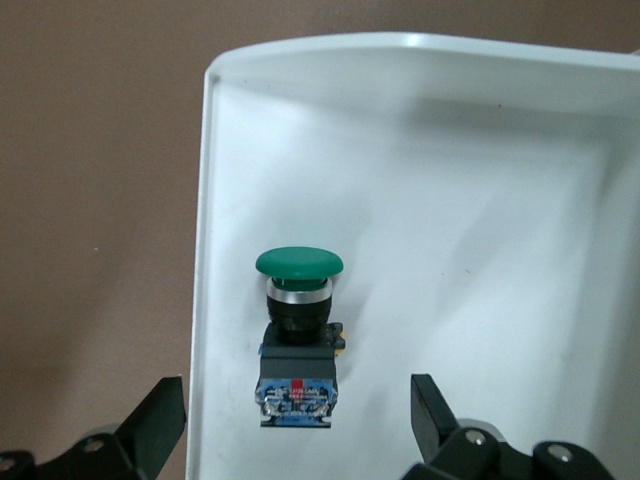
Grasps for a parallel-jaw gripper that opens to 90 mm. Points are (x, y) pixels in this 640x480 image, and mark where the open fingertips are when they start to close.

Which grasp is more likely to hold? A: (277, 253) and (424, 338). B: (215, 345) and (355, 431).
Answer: B

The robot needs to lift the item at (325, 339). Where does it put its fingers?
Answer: [[240, 326], [365, 325]]

